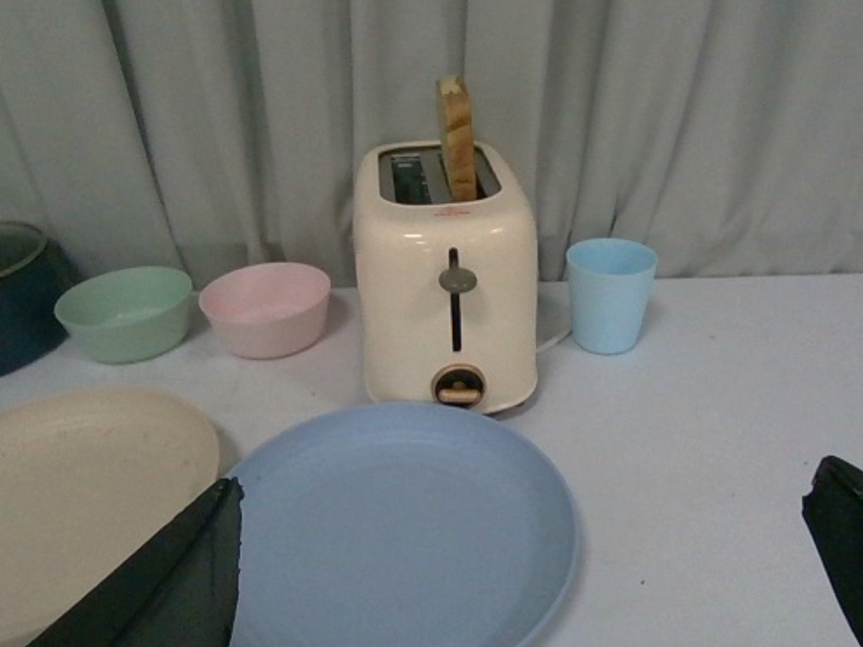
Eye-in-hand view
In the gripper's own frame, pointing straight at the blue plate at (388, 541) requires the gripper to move down.
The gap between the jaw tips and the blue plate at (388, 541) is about 13.7 inches.
